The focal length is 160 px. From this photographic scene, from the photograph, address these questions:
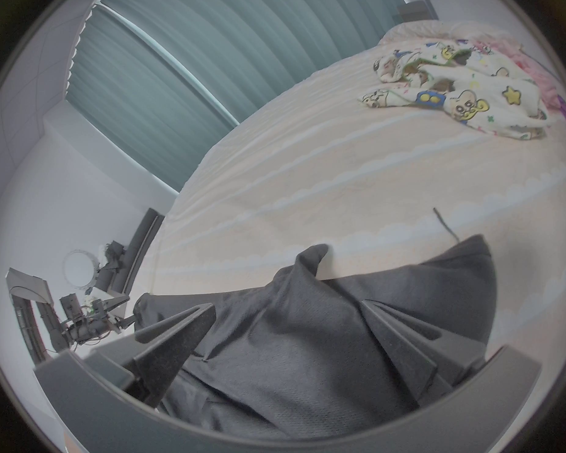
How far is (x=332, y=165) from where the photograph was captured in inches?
7.16

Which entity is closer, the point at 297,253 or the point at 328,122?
the point at 297,253

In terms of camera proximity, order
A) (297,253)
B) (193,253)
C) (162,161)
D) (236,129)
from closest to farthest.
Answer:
(297,253) < (193,253) < (236,129) < (162,161)

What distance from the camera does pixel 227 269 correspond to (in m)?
0.199

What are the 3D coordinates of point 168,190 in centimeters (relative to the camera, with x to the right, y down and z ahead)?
(-176.1, -55.1, 206.8)

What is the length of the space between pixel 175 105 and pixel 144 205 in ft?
4.781

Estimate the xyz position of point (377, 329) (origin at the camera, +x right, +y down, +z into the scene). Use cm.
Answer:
(4.9, 5.3, 6.5)

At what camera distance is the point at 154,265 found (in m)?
0.477

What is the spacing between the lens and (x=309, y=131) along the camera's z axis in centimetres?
26.8

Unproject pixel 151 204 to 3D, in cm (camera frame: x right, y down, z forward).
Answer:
(-190.9, -31.2, 186.8)

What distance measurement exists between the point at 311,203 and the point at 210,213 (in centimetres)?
26.2

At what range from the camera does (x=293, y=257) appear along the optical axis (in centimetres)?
14.7

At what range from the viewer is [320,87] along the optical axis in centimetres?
43.1

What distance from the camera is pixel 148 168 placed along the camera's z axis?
5.774 ft

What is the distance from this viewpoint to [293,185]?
0.675 feet

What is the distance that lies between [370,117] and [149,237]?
2467 millimetres

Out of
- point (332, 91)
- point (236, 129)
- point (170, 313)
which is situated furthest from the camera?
point (236, 129)

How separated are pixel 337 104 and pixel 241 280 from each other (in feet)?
1.220

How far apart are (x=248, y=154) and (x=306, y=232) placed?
34.8 centimetres

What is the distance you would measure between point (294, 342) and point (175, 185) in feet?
8.680

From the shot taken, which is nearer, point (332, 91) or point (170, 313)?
point (170, 313)

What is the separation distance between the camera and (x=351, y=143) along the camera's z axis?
0.596 ft

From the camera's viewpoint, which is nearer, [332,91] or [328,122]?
[328,122]
